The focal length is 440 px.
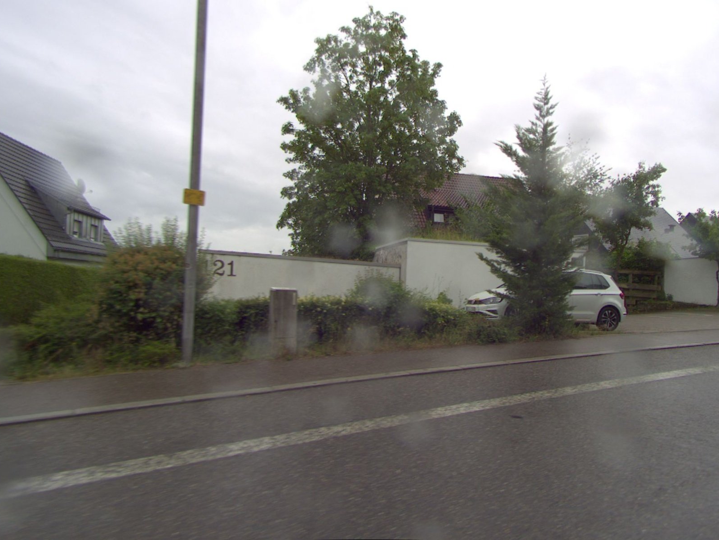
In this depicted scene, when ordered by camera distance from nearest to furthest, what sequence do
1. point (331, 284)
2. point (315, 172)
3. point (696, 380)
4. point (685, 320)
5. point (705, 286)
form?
1. point (696, 380)
2. point (331, 284)
3. point (685, 320)
4. point (315, 172)
5. point (705, 286)

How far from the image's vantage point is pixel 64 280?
1745 centimetres

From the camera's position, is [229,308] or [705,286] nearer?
[229,308]

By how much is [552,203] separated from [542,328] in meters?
2.60

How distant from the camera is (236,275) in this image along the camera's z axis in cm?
1238

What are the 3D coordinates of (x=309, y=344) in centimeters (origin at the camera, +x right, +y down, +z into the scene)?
(-84, 121, 748)

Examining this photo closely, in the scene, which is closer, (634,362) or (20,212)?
(634,362)

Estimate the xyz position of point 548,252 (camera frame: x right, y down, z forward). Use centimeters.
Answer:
(401, -35, 931)

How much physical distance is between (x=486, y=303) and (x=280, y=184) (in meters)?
13.2

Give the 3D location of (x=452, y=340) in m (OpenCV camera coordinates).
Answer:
(1.78, 1.31, 8.46)

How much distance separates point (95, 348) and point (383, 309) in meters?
4.58

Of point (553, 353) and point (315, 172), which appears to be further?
point (315, 172)

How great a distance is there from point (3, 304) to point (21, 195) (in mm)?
10379

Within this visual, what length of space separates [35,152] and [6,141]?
9.66ft

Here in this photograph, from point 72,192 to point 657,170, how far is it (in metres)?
33.3

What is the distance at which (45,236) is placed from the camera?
2151cm

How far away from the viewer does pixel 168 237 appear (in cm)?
685

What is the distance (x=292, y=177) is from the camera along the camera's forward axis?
20906 mm

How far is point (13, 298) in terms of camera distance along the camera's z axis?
1463 cm

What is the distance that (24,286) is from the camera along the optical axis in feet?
49.7

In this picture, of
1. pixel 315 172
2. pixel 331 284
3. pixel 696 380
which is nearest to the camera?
pixel 696 380

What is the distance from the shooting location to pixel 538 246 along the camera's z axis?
9.70 m

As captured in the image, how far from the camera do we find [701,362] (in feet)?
24.4
